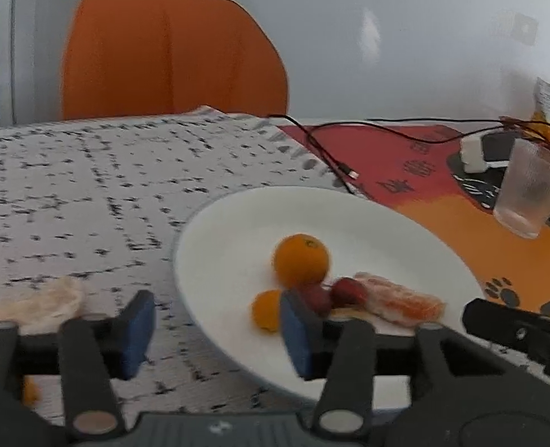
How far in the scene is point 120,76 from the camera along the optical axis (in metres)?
0.652

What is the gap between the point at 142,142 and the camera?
0.420 m

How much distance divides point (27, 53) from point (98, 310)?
1.501m

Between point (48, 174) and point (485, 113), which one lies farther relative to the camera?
point (485, 113)

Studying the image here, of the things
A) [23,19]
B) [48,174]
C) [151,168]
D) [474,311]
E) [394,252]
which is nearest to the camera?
[474,311]

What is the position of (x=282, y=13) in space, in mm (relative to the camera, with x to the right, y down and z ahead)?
(39, -665, 1217)

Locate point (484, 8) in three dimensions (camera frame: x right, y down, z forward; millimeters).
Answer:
(443, -422, 696)

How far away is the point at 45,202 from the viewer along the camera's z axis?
11.76 inches

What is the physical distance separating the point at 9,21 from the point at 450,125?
147.6 centimetres

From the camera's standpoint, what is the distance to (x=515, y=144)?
1.432ft

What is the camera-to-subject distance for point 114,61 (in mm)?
634

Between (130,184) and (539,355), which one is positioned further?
(130,184)

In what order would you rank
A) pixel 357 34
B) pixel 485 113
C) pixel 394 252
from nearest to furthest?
1. pixel 394 252
2. pixel 485 113
3. pixel 357 34

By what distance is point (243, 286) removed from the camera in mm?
261

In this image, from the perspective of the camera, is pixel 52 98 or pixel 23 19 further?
pixel 52 98

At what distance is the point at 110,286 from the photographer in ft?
0.807

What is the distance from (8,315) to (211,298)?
0.113 metres

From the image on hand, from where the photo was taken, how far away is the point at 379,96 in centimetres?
98.6

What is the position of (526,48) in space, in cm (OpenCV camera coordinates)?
(49.5, -32.0, 64.6)

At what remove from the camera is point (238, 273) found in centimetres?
26.6

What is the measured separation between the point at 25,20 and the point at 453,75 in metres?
1.425

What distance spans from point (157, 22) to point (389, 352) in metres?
0.776

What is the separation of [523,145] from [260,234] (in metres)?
0.346
